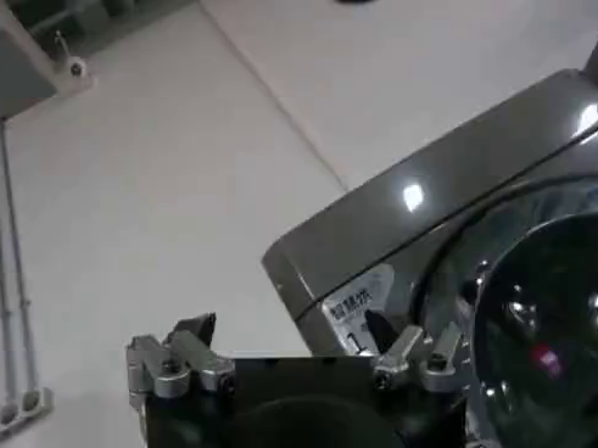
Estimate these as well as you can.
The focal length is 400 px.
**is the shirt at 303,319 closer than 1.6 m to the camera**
No shirt in this image.

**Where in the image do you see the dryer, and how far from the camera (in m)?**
434,218, 0.632 m

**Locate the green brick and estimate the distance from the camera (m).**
Not visible.

